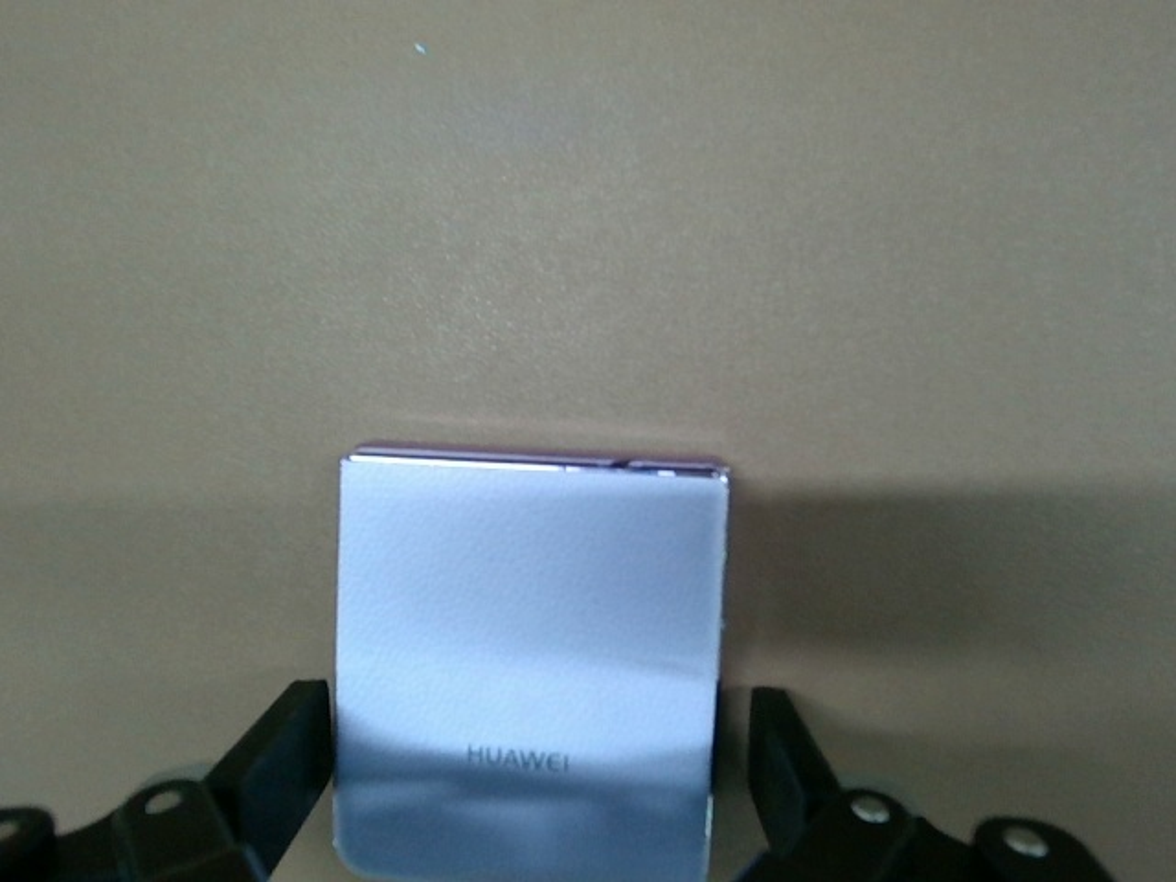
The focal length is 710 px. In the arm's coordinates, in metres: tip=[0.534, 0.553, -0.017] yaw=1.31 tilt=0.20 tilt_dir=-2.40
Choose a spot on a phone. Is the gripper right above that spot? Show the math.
Phone: at (528, 634)
Spot straight below the gripper: (545, 702)
Error right in the picture ≈ 0.003 m
Error up in the picture ≈ 0.024 m
Picture right, in the arm's axes = (cos(yaw), sin(yaw)) = (cos(1.31), sin(1.31)) = (0.258, 0.966)
Picture up, in the arm's axes = (-sin(yaw), cos(yaw)) = (-0.966, 0.258)
Move = error right × picture right + error up × picture up = 0.003 × (0.258, 0.966) + 0.024 × (-0.966, 0.258) = (-0.022, 0.009) m
New position = tip + move = (0.534, 0.553) + (-0.022, 0.009) = (0.512, 0.562) m
Distance to move = √((-0.022)² + 0.009²) = 0.024 m
Lined up (within 0.02 m)? 0.024 ≥ 0.02, so no
